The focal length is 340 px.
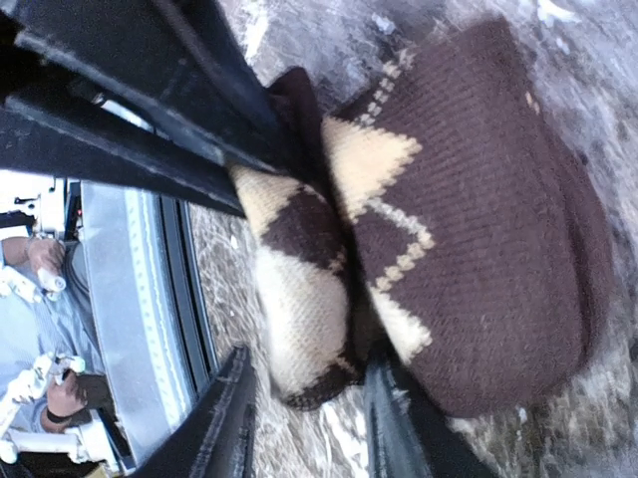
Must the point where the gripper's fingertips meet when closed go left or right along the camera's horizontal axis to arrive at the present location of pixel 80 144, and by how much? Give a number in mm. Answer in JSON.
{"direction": "left", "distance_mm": 45}

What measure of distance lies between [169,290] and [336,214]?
17.1 cm

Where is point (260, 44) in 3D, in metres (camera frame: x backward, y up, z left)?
(-0.124, 0.081, 0.020)

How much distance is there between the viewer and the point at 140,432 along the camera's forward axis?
0.38 meters

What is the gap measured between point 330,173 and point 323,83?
40mm

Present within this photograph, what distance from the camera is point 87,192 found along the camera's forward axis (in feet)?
1.58

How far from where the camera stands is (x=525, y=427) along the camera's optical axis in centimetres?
6.3

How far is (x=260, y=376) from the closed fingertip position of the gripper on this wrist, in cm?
7.3

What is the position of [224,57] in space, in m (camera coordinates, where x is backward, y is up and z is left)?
(-0.071, 0.043, 0.020)

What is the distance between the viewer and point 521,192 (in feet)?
0.17

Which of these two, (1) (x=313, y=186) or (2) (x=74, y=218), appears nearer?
(1) (x=313, y=186)

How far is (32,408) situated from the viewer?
64.7 cm

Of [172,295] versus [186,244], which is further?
[172,295]

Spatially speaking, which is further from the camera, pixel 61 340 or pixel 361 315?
pixel 61 340

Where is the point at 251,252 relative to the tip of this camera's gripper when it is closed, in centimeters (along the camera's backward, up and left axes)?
(-5.7, 2.5, 2.4)

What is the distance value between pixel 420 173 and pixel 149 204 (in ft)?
0.69

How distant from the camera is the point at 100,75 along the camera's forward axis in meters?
0.04

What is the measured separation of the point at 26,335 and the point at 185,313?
2.979 ft

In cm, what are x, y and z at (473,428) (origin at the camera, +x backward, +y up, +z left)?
(-7.3, -5.0, -4.3)

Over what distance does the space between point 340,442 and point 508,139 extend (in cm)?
11.1

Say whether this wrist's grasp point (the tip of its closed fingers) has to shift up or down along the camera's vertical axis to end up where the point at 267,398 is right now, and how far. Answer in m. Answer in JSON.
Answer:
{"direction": "down", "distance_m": 0.041}

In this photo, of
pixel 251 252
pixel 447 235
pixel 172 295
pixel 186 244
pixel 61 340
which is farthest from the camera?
pixel 61 340

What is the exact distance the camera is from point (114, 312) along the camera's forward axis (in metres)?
0.37

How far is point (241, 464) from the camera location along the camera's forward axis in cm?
6.6

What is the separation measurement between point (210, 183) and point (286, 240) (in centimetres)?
2.2

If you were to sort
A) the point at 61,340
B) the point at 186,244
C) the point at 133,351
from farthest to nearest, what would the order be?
the point at 61,340, the point at 133,351, the point at 186,244

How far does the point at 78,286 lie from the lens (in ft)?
2.53
